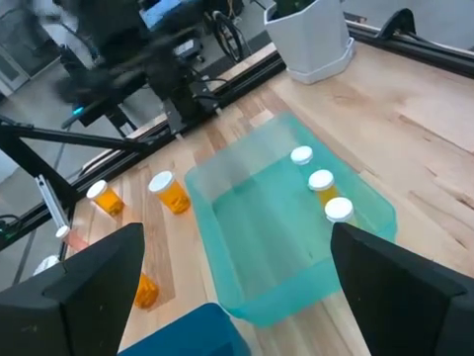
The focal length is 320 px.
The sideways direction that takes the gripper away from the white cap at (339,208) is left.
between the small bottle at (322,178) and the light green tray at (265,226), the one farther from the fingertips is the light green tray.
